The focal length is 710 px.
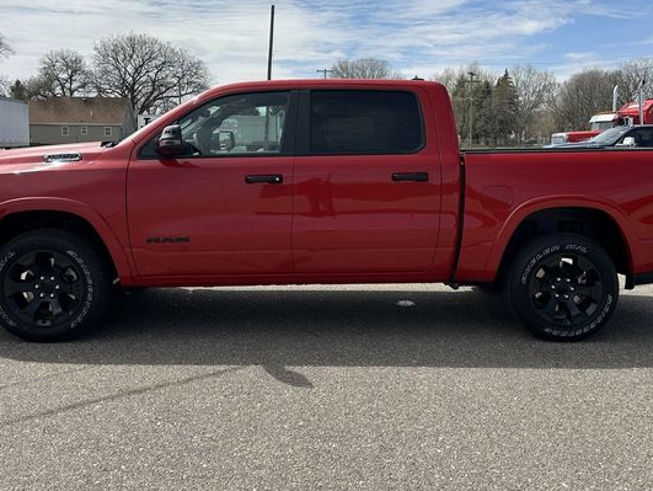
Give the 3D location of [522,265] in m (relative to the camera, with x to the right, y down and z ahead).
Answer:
(1.41, 0.14, 5.08)

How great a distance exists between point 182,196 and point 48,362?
1394 mm

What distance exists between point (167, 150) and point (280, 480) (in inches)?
100

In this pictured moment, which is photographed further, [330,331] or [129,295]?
[129,295]

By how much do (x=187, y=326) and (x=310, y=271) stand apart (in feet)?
3.86

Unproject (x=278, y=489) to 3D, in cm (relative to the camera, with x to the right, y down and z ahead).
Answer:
(-20, 103, 309)

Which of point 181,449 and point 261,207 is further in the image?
point 261,207

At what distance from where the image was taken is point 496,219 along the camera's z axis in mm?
5042

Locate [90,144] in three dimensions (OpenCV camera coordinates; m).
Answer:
(-1.86, -0.80, 5.62)

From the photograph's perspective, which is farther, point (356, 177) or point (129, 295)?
point (129, 295)

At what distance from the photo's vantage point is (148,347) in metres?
5.09

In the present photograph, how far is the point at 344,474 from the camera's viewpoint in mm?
3209

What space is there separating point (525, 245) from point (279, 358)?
197 centimetres

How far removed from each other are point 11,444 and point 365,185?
2.69 meters

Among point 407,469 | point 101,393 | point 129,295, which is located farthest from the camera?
point 129,295

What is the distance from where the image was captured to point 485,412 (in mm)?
3869

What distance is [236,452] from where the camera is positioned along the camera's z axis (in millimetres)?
3427

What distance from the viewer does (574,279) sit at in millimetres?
5189

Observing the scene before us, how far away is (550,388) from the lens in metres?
4.24

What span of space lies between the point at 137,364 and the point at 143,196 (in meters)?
1.15

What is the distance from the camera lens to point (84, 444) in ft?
11.6

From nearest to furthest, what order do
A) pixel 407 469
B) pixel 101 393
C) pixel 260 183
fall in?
pixel 407 469 → pixel 101 393 → pixel 260 183

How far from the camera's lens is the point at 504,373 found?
4.50 m
